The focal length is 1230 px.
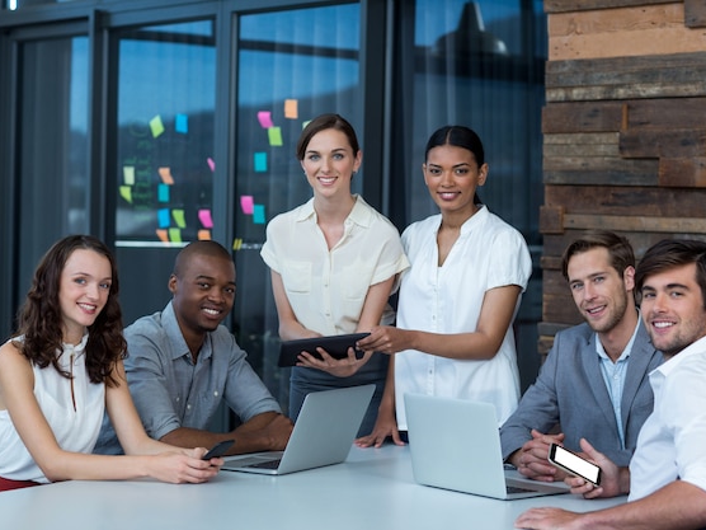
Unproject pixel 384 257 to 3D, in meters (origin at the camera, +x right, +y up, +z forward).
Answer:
(0.10, 0.02, 3.85)

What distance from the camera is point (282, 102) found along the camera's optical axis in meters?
5.92

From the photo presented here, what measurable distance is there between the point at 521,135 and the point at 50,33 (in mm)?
2962

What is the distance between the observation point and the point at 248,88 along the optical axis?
19.8 feet

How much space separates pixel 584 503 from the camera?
284cm

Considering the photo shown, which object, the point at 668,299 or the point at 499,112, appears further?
the point at 499,112

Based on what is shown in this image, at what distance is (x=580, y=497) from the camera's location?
9.55 ft

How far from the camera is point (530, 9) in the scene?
5531mm

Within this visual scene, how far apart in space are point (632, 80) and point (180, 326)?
184 centimetres

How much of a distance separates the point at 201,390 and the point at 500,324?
0.92m

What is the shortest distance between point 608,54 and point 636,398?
1.63m

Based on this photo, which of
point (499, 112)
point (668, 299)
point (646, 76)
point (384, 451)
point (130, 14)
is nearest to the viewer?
point (668, 299)

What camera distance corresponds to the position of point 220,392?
3.78m

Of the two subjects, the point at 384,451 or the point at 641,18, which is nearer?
the point at 384,451

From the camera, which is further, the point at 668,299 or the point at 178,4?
the point at 178,4

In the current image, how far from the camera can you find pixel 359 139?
5481mm

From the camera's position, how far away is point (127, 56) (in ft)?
21.7

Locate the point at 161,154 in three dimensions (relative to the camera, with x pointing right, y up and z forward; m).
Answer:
(-1.00, 0.58, 6.44)

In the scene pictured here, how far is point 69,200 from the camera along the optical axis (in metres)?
6.97

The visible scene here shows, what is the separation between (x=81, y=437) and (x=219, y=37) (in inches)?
129

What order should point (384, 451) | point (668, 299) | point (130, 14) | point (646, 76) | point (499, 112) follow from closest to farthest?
1. point (668, 299)
2. point (384, 451)
3. point (646, 76)
4. point (499, 112)
5. point (130, 14)

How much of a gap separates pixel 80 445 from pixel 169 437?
255 millimetres

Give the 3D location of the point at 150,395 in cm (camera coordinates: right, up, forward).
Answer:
(-57, -37, 349)
